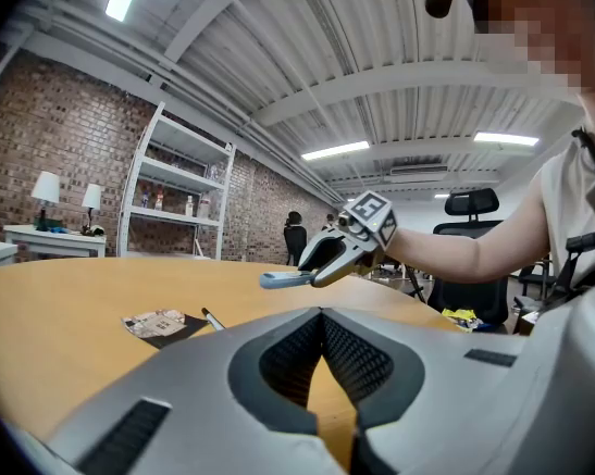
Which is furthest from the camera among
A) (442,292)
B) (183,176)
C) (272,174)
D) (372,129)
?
(272,174)

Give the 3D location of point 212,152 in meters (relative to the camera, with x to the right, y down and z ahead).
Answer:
(-1.022, -0.978, 1.713)

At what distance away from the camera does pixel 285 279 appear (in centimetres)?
22.8

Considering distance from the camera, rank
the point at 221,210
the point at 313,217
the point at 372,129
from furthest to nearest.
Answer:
the point at 313,217 → the point at 372,129 → the point at 221,210

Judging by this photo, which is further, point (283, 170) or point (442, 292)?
point (283, 170)

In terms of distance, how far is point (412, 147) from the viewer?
240.1cm

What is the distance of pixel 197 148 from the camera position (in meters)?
1.609

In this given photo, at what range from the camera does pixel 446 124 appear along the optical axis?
1.751 meters

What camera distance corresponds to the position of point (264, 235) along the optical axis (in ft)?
10.359

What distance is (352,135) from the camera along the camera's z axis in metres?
2.694

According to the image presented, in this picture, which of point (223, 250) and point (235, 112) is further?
point (223, 250)

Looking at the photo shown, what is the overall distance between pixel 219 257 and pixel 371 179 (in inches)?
162.46

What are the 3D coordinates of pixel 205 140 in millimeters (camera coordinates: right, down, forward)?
(-1003, -999, 1480)

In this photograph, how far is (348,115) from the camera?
7.210ft

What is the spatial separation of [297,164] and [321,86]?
1.775m

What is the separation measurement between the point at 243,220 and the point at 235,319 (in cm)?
266.9

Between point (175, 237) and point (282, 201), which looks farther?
point (282, 201)

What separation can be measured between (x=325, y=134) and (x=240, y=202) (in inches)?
79.64

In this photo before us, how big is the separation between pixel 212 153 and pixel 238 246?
4.787 ft

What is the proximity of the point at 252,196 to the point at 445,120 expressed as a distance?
11.876 ft

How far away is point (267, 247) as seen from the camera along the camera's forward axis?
3.227m

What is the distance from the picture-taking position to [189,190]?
1.907 metres

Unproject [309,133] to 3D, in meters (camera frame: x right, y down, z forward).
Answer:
(0.193, -1.989, 2.781)
